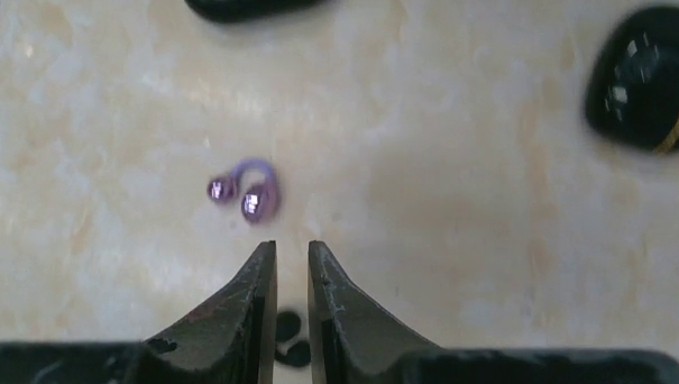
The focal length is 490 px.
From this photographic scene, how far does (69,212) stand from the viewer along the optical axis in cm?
21.6

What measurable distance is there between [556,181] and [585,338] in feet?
0.219

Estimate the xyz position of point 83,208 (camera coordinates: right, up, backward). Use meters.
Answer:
(-0.118, -0.008, -0.215)

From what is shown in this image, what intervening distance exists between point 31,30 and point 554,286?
257mm

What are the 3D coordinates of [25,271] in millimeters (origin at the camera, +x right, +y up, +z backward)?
(-149, -38, -219)

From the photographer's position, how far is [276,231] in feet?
0.695

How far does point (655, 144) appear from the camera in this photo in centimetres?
18.5

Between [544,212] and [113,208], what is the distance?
18.8 centimetres

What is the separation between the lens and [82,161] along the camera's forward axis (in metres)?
0.214

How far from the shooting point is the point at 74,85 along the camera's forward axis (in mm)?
212

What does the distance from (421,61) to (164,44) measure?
11.2cm

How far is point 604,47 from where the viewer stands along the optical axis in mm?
194

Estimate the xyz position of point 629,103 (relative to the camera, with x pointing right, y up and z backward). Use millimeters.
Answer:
(105, 32, -182)

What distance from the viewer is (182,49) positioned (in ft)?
0.685

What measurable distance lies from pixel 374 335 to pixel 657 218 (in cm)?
17.3

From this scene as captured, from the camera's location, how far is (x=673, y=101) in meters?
0.178

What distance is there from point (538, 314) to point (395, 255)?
0.210 feet

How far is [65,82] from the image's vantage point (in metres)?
0.212
